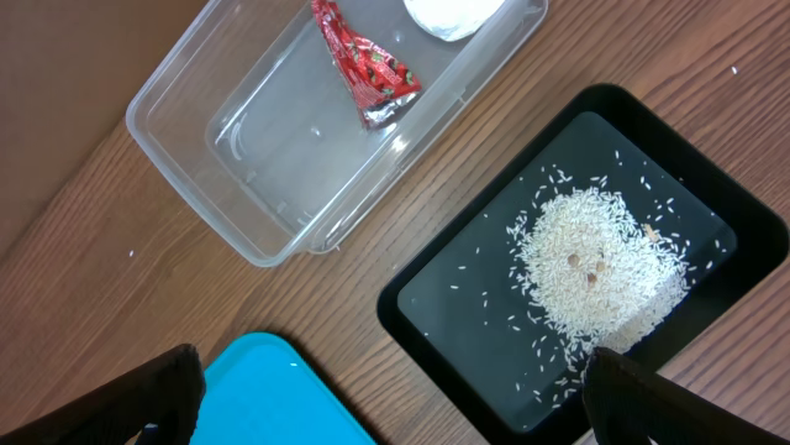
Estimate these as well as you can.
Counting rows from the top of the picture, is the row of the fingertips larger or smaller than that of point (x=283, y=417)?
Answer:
Smaller.
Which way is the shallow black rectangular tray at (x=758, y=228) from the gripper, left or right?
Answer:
right
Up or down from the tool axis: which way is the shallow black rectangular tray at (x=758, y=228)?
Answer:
down
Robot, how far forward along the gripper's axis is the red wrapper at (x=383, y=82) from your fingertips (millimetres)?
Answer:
310
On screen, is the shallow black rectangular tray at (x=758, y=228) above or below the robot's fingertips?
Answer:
Above.
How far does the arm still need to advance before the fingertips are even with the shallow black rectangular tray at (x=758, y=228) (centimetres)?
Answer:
21.4
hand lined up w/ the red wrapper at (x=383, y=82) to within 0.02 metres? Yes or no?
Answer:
No.
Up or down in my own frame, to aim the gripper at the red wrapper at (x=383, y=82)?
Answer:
up
